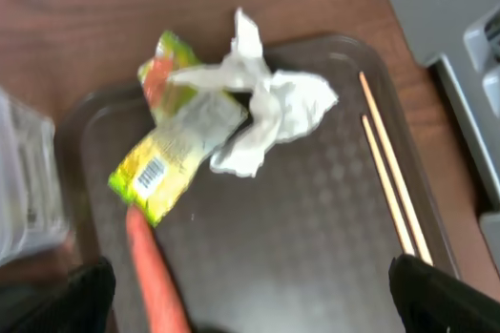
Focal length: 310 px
Depth aside, aligning with the white tissue located at (274,114) needs a move of 0.6 in to the right and 0.2 in up.
Depth aside, aligning with the orange carrot located at (156,275) needs a move of 2.9 in to the left and 4.4 in down.
The lateral offset of the chopsticks located at (387,181) from the gripper fingertips is 4.8 in to the right.
The along-axis distance from the fingertips to the chopsticks located at (387,181) works out to 6.8 in.
Compared with the jaws, the yellow-green wrapper located at (175,146) is off to the left.
The white tissue located at (274,114) sits 8.7 in from the camera.
Moving straight along its axis, the tool tip reaches the level of the yellow-green wrapper located at (175,146) after 6.3 in.
